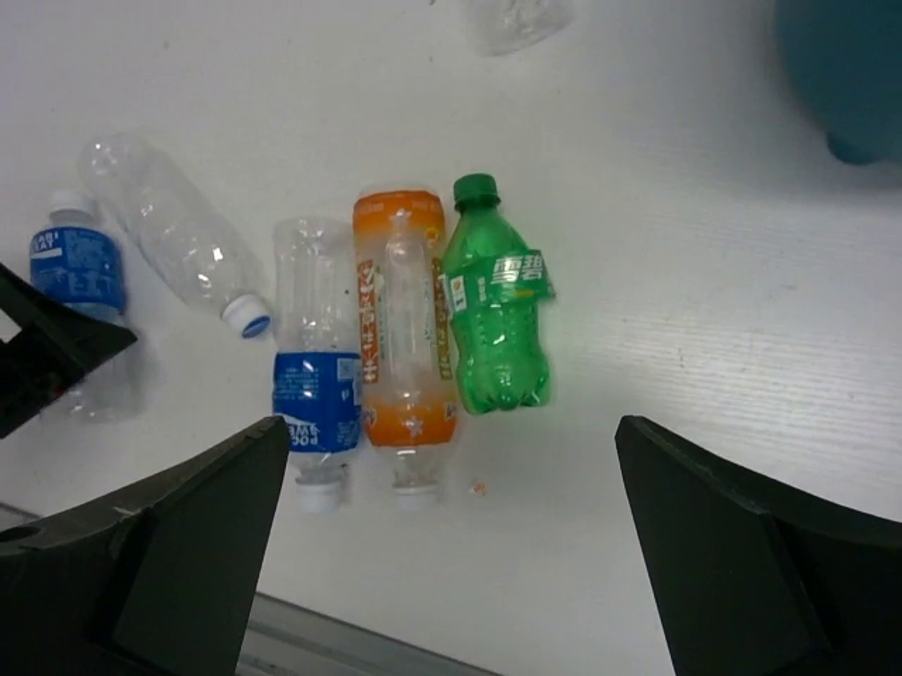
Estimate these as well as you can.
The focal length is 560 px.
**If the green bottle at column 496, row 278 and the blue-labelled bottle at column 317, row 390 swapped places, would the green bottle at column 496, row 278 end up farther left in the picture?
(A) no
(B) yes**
(B)

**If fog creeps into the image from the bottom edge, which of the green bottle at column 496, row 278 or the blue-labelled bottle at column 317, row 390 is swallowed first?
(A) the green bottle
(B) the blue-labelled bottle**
(B)

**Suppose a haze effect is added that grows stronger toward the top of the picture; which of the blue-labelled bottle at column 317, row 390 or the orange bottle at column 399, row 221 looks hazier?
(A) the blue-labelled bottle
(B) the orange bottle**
(B)

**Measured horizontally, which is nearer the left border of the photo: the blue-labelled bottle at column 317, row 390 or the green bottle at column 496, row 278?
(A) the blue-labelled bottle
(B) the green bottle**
(A)

